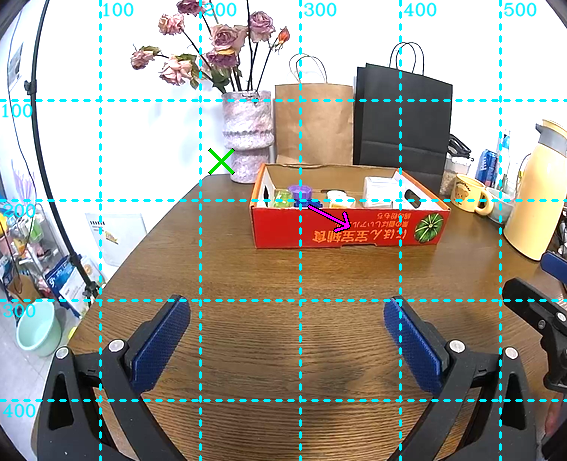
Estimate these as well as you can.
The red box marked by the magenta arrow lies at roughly 32.2 centimeters from the camera.
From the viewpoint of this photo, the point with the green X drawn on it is 66.7 centimeters away.
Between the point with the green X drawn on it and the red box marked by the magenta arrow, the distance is 49.2 centimeters.
